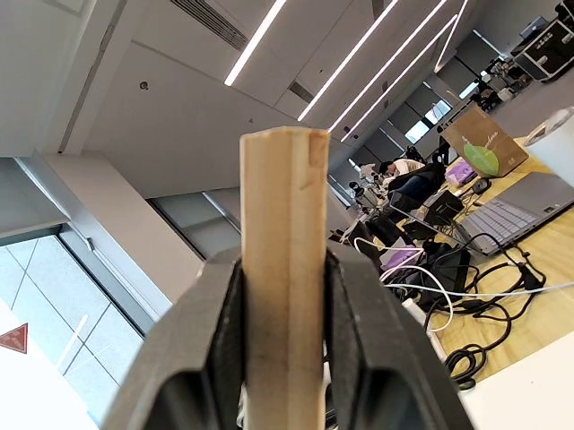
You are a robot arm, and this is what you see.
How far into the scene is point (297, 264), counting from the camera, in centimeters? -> 7.7
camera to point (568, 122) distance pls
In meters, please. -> 0.421
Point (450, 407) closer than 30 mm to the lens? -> No
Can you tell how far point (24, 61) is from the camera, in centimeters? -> 147.5
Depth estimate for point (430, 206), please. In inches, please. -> 42.0
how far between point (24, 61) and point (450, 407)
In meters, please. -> 2.279
